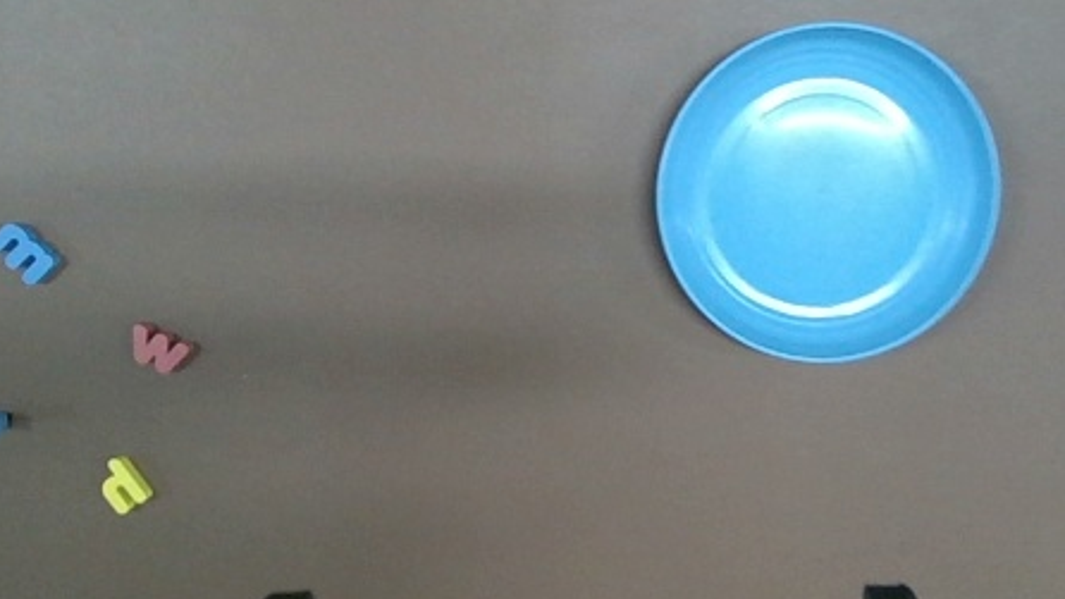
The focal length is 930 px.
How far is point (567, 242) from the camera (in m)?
0.565
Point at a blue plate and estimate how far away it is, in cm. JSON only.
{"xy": [827, 194], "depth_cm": 55.6}
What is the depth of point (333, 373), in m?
0.580
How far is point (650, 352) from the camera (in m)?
0.577
